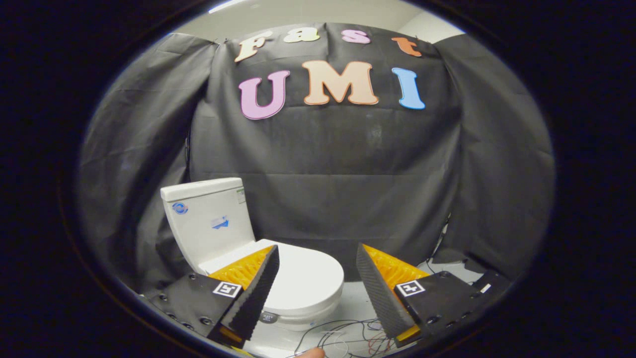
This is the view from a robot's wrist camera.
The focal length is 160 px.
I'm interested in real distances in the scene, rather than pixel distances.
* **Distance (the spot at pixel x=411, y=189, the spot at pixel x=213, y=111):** 118.2 cm.
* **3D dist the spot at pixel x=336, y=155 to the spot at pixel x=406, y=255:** 75.2 cm.
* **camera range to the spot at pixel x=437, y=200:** 69.6 cm.
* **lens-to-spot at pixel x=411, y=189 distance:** 72.4 cm.
